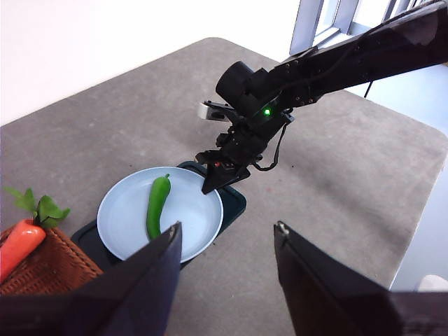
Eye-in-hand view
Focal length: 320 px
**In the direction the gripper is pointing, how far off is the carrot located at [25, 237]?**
Around 23.7 cm forward.

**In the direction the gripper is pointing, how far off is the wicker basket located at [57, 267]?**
Around 25.5 cm forward.

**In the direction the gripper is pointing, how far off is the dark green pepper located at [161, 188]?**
Around 39.2 cm forward.

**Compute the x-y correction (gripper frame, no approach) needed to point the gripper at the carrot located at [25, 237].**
The in-plane displacement from the gripper axis to the carrot located at [25, 237] amounts to 26.1 cm left and 15.5 cm down.

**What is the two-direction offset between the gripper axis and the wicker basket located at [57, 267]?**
To center the wicker basket located at [57, 267] on the tool axis, the gripper moves 24.0 cm left and 21.5 cm down.

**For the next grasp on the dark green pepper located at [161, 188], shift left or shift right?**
Left!

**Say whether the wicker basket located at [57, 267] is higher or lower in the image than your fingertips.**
In the image, the wicker basket located at [57, 267] appears lower than the fingertips.

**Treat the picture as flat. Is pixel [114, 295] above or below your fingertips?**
Pixel [114, 295] appears below the fingertips in the picture.

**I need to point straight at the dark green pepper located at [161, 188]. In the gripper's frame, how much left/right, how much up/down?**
It's 11.8 cm left and 15.5 cm down in the gripper's frame.

